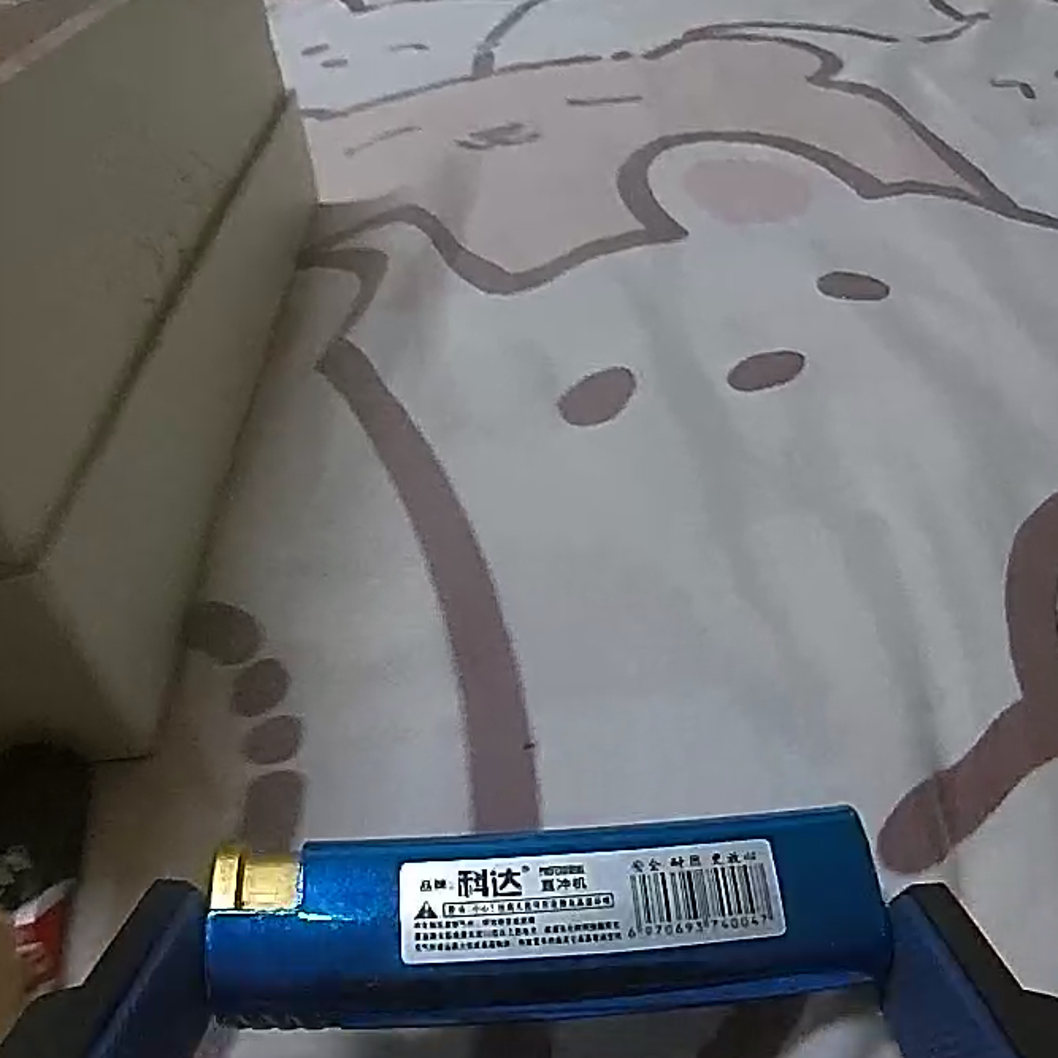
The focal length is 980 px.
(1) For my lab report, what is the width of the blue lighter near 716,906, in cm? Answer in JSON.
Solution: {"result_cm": 2.2}
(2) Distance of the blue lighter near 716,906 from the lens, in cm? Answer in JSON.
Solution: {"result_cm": 10.9}
